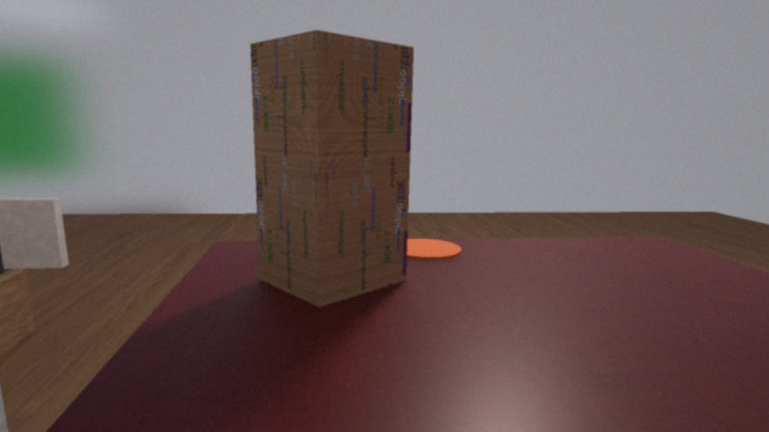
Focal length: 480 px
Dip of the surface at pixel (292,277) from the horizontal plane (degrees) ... 90
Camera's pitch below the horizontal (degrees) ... 11
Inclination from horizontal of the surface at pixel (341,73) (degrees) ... 90
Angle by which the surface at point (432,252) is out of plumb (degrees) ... 89
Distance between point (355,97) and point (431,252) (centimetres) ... 27.1
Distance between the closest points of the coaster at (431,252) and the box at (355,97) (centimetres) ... 7.0
